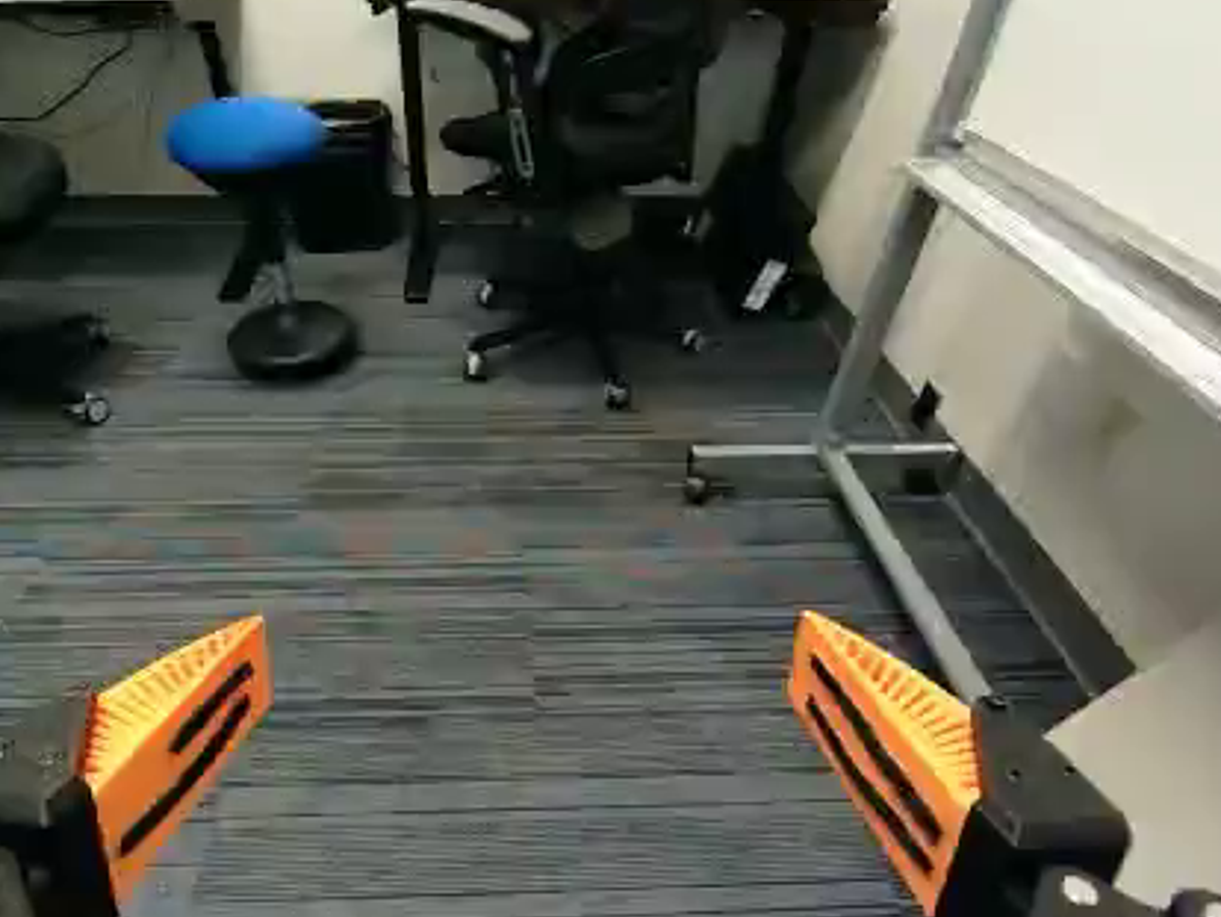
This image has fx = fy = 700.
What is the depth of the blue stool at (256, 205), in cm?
150.2
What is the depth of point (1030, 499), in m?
1.251
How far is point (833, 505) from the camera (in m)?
1.448
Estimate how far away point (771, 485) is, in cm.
149.7
